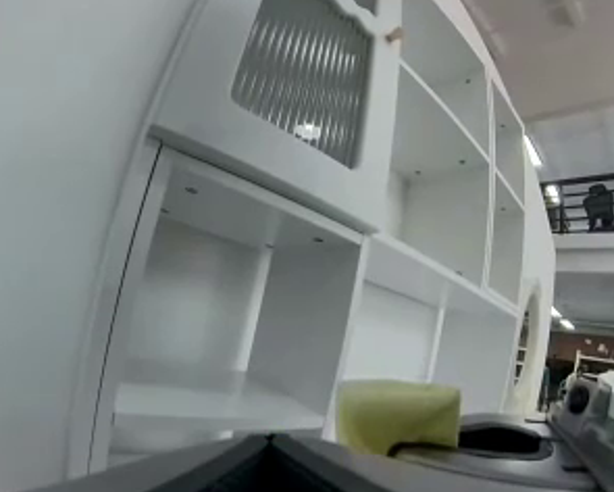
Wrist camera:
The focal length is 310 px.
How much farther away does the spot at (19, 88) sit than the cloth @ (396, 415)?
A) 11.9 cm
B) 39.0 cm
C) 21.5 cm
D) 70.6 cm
C
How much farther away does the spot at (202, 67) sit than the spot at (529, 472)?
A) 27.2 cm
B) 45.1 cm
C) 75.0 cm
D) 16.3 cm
D
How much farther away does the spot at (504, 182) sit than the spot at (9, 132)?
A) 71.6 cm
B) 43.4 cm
B
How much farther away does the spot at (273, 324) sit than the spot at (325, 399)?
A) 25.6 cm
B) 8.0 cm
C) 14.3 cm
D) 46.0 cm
C
